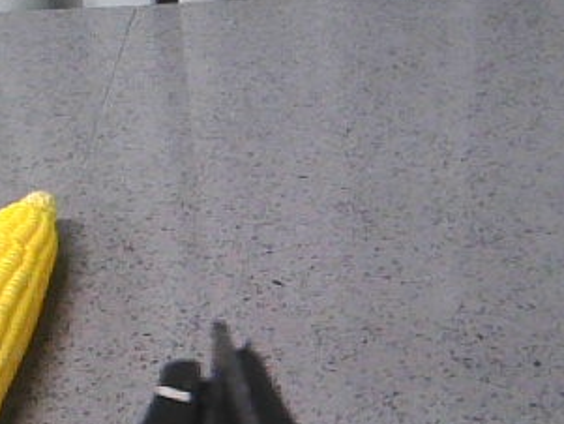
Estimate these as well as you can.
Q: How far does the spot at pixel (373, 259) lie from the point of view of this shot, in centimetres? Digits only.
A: 48.1
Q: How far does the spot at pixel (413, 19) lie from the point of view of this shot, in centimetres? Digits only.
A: 71.3
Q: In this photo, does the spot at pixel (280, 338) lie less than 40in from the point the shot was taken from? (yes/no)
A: yes
